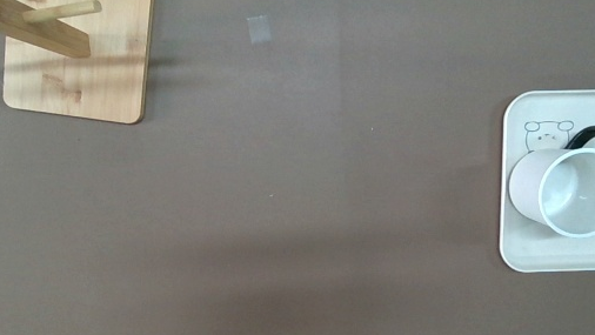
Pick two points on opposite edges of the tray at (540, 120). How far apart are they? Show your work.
True size ≈ 22.0 cm
Opposite edges: (586, 91), (586, 269)
Size in pixels = 269 − 91 = 178 px
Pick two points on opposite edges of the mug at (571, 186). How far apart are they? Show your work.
True size ≈ 10.1 cm
Opposite edges: (556, 150), (593, 235)
Size in pixels = √((593 − 556)² + (235 − 150)²) = 93 px
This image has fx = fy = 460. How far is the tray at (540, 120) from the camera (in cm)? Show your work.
Depth = focal length × true size / size in pixels = 460 × 22.0 / 178 = 56.9 cm
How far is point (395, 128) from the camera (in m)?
0.544
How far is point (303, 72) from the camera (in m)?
0.534
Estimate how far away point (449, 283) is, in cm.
57.0
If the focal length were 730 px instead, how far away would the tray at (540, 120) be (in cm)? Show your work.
Depth = focal length × true size / size in pixels = 730 × 22.0 / 178 = 90.2 cm
